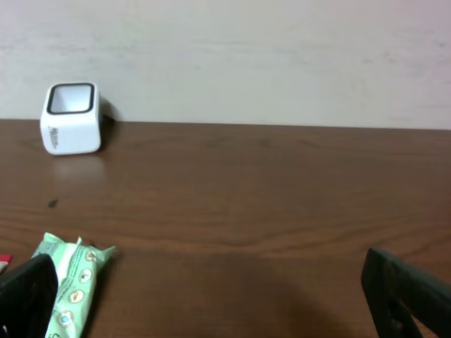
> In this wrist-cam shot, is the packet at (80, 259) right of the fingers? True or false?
false
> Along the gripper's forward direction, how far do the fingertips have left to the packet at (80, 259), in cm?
14.1 cm
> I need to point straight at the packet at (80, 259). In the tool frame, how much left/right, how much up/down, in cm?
left by 11.2 cm and down by 11.7 cm
